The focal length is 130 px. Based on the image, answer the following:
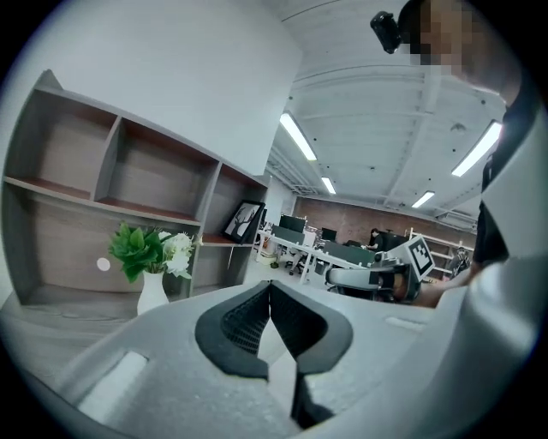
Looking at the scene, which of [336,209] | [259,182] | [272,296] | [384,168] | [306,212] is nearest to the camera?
[272,296]

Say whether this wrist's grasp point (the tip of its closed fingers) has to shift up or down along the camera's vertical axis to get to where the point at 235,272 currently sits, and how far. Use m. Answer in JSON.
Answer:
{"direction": "down", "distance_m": 0.229}

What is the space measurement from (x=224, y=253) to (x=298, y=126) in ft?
6.164

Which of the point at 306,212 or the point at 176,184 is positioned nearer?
the point at 176,184

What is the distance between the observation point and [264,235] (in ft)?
10.004

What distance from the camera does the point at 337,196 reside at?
4905 millimetres

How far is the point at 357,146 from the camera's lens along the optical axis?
6.835 ft

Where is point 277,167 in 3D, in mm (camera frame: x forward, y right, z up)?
(4160, 175, 1651)

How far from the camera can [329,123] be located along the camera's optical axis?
181.3 cm

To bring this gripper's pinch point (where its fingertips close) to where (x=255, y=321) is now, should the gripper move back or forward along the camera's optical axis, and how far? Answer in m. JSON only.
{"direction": "back", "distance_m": 0.029}

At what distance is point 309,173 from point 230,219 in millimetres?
4040

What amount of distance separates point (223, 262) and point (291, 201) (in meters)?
5.348

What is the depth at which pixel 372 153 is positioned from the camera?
2110 mm

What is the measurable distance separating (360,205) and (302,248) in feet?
11.662

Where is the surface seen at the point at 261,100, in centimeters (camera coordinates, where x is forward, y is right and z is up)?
(59.8, -6.4, 67.2)

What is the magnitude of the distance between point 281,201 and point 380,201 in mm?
3851

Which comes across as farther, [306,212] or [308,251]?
[306,212]

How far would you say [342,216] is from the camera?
479.7 centimetres

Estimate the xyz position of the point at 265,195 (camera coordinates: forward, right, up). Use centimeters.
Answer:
(58.5, -3.5, 10.0)

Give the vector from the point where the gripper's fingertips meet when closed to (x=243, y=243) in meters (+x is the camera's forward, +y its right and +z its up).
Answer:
(0.414, -0.129, -0.059)

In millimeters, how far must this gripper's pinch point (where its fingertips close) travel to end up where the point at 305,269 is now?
2536

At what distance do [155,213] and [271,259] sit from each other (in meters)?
3.026

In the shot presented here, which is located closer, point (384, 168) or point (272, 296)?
point (272, 296)

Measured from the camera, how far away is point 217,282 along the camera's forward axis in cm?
62.3

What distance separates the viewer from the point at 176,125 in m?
0.345

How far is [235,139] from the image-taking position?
21.54 inches

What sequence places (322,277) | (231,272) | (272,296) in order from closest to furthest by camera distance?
(272,296), (231,272), (322,277)
